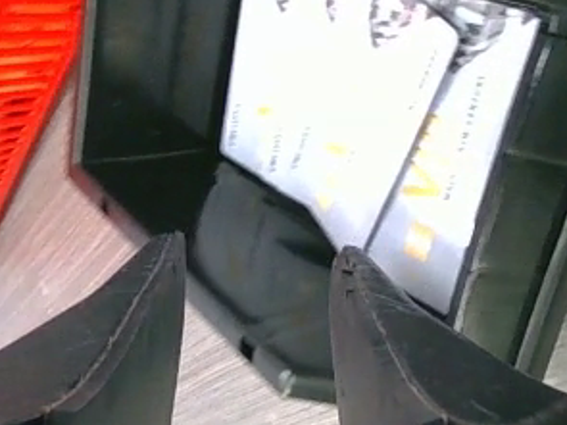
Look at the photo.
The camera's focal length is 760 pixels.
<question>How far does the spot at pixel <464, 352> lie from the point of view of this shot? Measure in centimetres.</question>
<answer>Close to 9 cm.</answer>
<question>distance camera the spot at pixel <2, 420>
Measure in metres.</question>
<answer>The spot at pixel <2, 420> sits about 0.06 m away.</answer>
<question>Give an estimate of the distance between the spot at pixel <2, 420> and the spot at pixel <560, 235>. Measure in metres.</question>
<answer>Straight line: 0.15 m.</answer>
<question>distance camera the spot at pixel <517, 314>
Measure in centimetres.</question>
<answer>Somewhere near 19 cm.</answer>
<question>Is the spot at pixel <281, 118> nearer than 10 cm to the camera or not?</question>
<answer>No</answer>
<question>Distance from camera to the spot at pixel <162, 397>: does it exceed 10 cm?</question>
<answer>Yes</answer>
